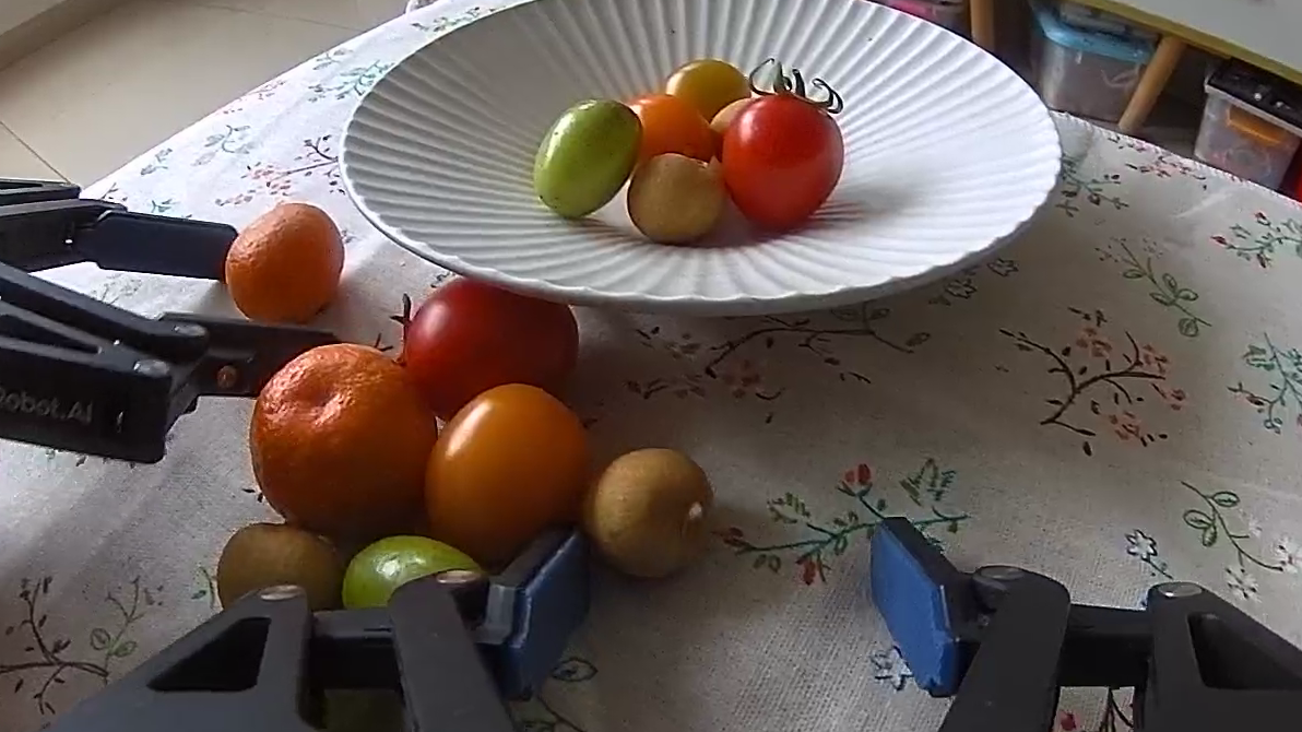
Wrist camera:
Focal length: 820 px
the green fruit @ (586, 154) grip opening ... 3.4 cm
width (the red tomato @ (780, 144)) ... 3.2 cm
the red tomato @ (780, 144)/the tangerine @ (343, 436) closer to camera ... The tangerine
